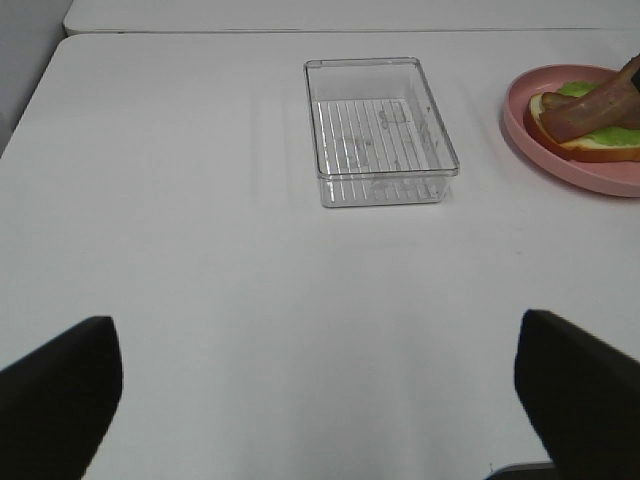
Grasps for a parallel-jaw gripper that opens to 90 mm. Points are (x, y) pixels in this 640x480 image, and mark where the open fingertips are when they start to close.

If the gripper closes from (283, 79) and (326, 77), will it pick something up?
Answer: No

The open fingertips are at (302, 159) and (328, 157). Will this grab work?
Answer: Yes

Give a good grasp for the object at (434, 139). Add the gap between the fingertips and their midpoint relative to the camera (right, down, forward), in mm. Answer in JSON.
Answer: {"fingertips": [[406, 124], [439, 106]], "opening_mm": 53, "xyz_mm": [117, -114, 548]}

